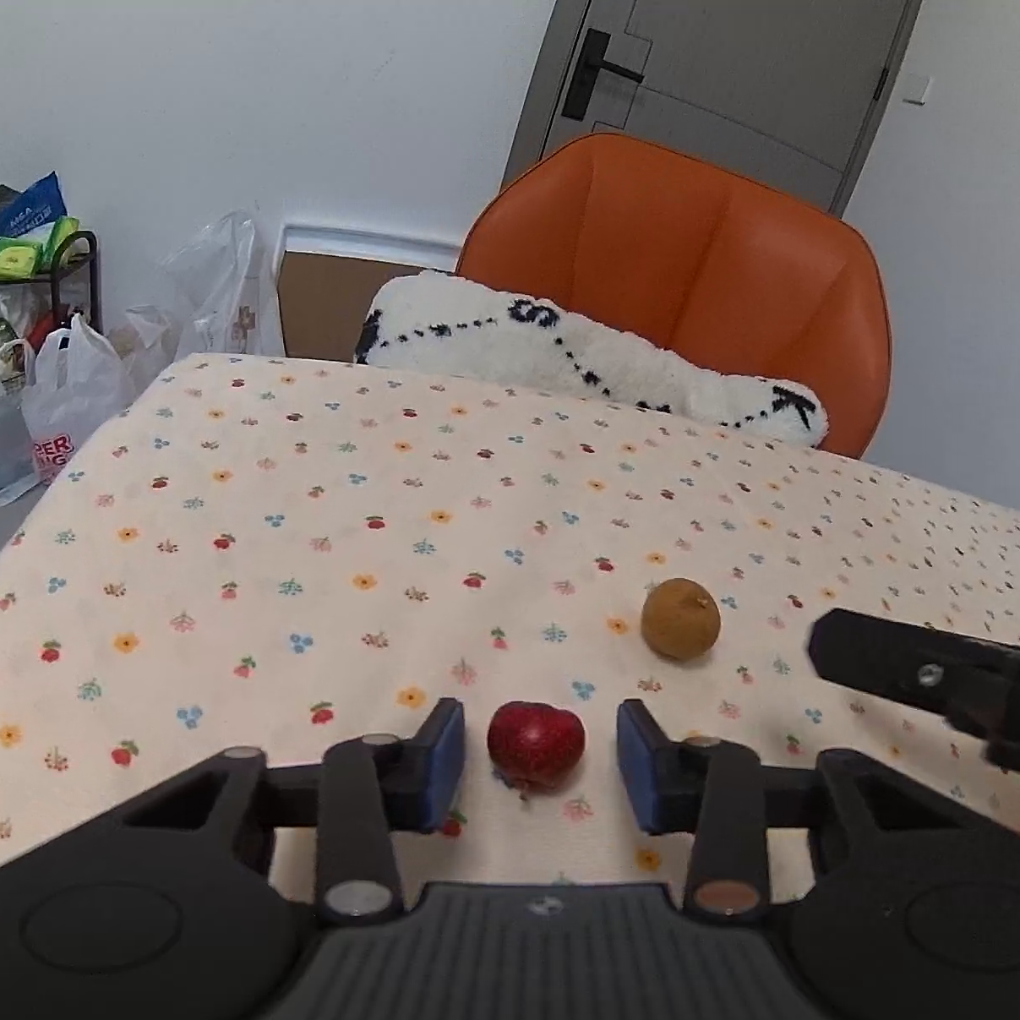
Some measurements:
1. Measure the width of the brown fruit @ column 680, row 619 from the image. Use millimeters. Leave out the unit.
27
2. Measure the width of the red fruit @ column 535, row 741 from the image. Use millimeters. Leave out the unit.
25
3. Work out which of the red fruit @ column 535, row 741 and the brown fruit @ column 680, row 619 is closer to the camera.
red fruit
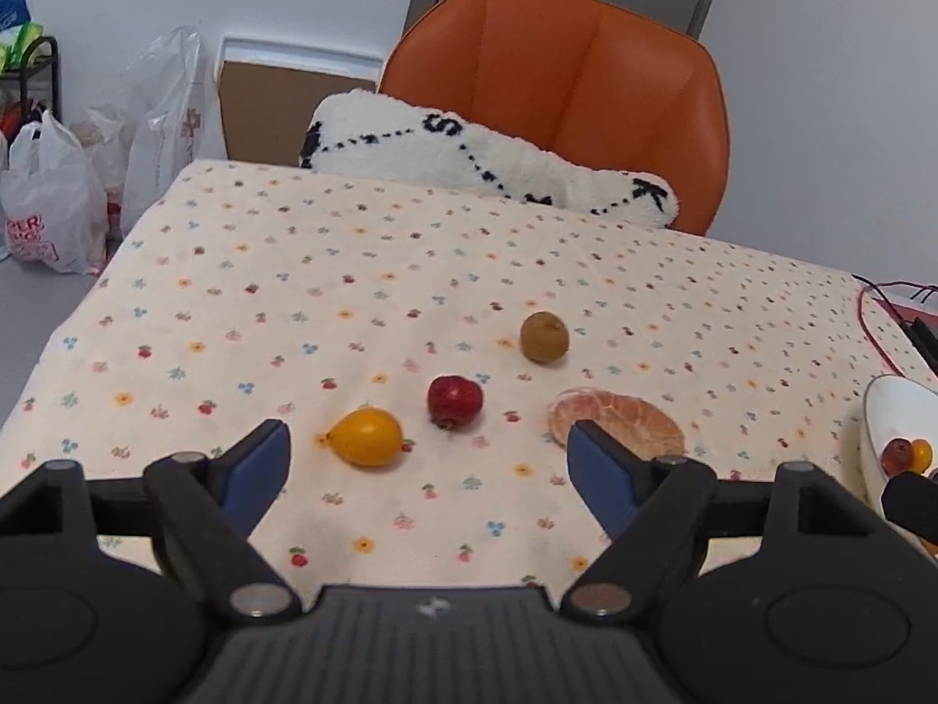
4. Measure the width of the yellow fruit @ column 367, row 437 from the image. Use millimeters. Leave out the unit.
26
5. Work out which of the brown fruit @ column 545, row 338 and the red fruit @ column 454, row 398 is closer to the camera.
red fruit
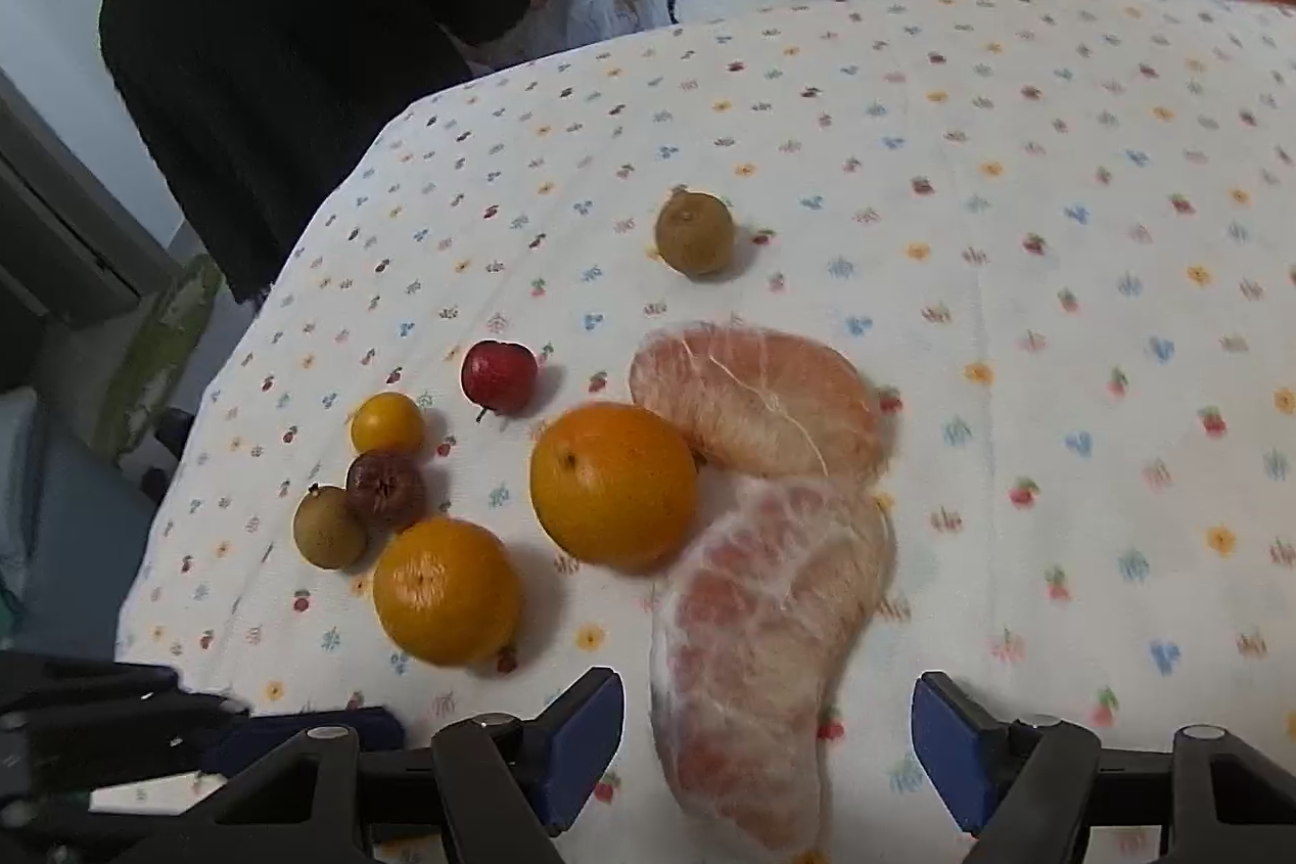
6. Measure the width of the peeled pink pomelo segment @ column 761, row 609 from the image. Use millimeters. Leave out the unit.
42
